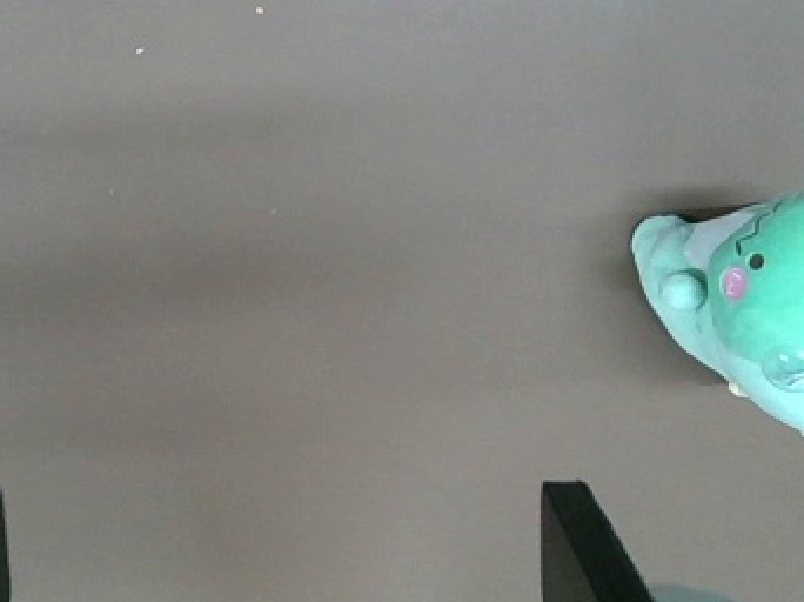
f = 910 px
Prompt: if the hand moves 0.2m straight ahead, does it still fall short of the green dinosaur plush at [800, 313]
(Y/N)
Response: Y

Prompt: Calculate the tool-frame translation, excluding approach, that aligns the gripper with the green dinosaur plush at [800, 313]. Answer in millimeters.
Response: 241mm right, 43mm down

